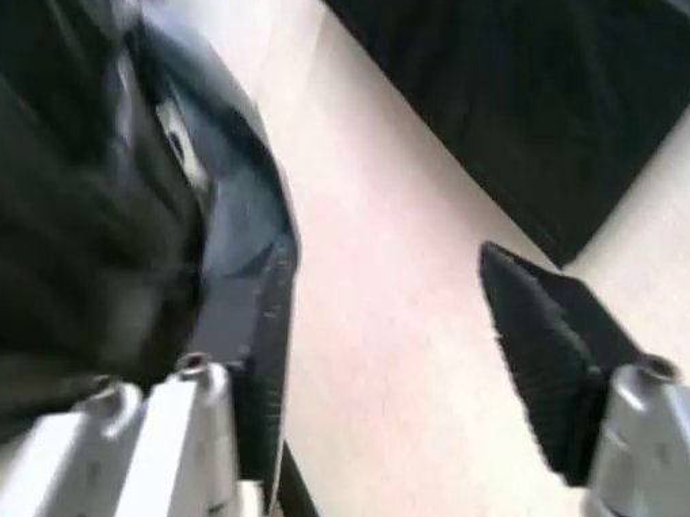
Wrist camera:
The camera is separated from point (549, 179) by 28.0 cm.
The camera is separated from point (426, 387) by 38.5 cm.
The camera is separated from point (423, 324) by 38.3 cm.
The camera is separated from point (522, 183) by 29.2 cm.
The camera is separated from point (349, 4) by 39.1 cm.
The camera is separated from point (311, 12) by 46.2 cm.
